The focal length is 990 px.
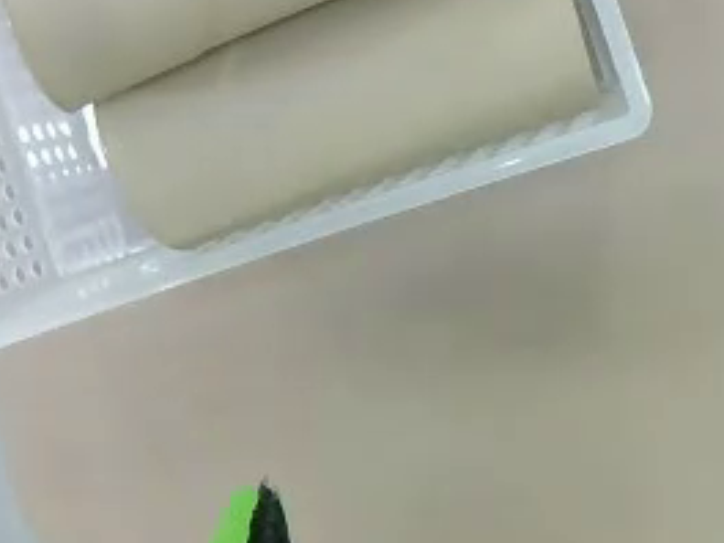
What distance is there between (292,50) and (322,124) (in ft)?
0.084

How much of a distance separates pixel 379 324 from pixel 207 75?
13.4 cm

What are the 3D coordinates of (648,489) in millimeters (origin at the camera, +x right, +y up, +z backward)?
(115, -90, -388)

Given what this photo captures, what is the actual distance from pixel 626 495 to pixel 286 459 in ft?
0.488

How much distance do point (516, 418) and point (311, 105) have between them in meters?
0.160

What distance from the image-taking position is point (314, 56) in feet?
1.022

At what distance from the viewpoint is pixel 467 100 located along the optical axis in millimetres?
308

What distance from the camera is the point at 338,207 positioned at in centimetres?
34.4

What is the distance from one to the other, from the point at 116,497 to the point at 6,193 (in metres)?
0.154

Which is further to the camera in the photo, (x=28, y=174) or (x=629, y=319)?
(x=28, y=174)

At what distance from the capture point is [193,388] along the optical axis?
44.3cm

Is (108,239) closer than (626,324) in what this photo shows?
No

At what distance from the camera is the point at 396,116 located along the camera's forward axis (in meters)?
0.313

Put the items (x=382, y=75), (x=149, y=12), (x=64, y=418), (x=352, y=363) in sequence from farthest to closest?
(x=64, y=418) → (x=352, y=363) → (x=382, y=75) → (x=149, y=12)

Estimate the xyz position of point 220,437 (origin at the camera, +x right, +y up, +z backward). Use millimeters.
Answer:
(-65, -75, -445)

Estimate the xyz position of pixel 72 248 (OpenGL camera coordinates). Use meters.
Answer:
(-0.134, 0.010, -0.446)

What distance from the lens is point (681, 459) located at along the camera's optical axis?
0.380m

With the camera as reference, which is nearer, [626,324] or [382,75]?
[382,75]

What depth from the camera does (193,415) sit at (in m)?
0.446

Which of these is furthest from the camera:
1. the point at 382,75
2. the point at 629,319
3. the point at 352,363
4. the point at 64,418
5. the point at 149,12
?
the point at 64,418

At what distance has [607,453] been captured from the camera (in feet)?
1.279

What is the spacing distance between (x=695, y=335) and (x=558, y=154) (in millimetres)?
107

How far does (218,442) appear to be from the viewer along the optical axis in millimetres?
446
